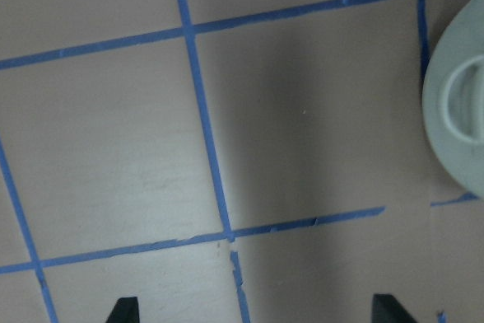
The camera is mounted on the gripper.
The gripper should point straight at the lid. How far must it move in each in-plane direction?
A. 21.5 cm to the left, then 11.6 cm down B. 21.5 cm to the right, then 11.6 cm up C. 21.5 cm to the left, then 11.6 cm up D. 21.5 cm to the right, then 11.6 cm down
Answer:
B
How far does the TCP still need to travel forward to reach the level of the lid?
A. 146.2 cm B. 42.0 cm C. 22.5 cm D. 78.3 cm
Answer:
C
